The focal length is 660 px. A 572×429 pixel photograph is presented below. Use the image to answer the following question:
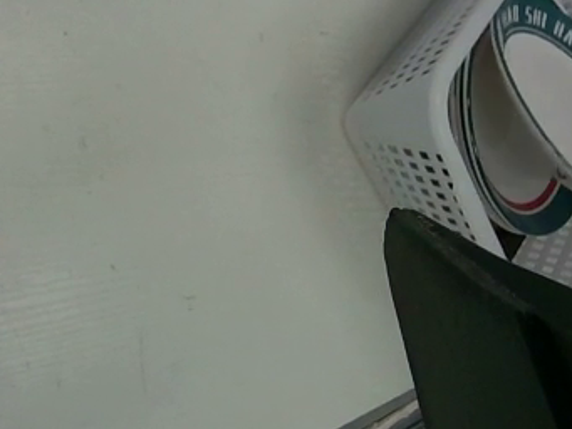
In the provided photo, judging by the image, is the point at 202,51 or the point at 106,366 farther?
the point at 202,51

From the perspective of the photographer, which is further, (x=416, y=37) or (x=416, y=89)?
(x=416, y=37)

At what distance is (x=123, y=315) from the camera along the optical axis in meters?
0.34

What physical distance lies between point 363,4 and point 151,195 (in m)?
0.23

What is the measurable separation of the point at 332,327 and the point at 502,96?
20.9 cm

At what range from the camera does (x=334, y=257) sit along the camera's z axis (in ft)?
1.50

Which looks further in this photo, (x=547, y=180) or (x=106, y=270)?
(x=547, y=180)

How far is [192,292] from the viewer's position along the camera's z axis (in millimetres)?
371

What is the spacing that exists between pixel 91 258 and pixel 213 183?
0.09m

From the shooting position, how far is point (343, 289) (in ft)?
1.52

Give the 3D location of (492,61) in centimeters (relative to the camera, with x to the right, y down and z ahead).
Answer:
(14.6, -11.0, 47.5)

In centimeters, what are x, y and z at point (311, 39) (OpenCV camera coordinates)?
(1.7, -11.8, 43.5)

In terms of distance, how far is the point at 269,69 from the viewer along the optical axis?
1.338 feet

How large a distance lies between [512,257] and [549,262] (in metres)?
0.03

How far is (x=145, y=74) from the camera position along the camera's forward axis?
0.34 meters

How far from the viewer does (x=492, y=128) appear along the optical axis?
1.582 ft

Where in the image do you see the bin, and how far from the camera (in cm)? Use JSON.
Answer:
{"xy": [428, 106], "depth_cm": 36.8}

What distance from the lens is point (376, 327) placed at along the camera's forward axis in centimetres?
49.2
